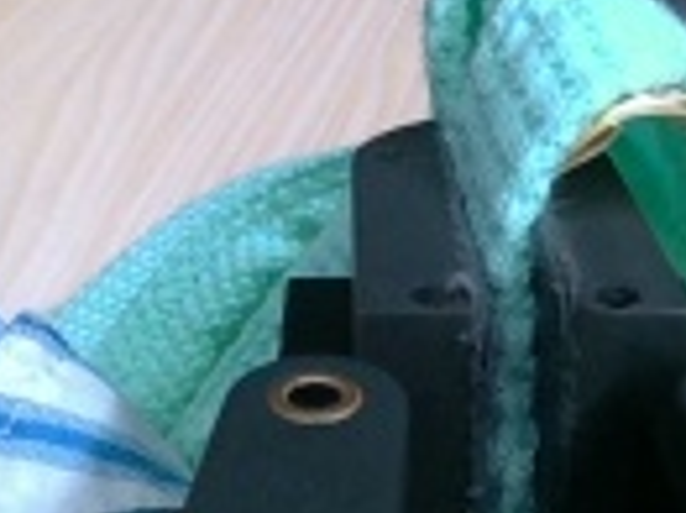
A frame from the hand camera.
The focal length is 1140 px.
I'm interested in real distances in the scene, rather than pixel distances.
Question: Please determine how far apart the spot at (x=505, y=180) and the spot at (x=353, y=70) are.
Answer: about 39.2 cm

Question: Please determine how far apart the spot at (x=505, y=164) and the spot at (x=442, y=431) are.
Answer: about 2.4 cm

Question: Please determine how far apart the spot at (x=604, y=170) and the spot at (x=348, y=117) are.
Answer: about 36.5 cm

Question: Depth reading at the spot at (x=348, y=117)?
Answer: about 45.8 cm

Question: What's the depth to the spot at (x=248, y=484)?
Answer: about 6.5 cm

